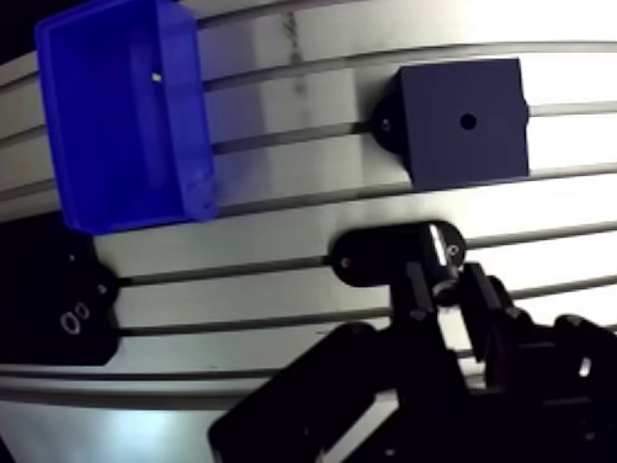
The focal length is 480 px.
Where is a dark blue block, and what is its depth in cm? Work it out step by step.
Pixel: (466, 106)
Endpoints: (460, 62), (471, 185)
Size in the image = sqrt((471 - 460)^2 + (185 - 62)^2) = 123 px
Physical size: about 7.5 cm
Depth = focal length * physical size / size in the image = 480 * 7.5 / 123 = 29.3 cm
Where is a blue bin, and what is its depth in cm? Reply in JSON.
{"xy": [121, 83], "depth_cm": 33.2}
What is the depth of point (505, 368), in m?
0.120
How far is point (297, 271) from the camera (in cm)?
37.8
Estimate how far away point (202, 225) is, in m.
0.369
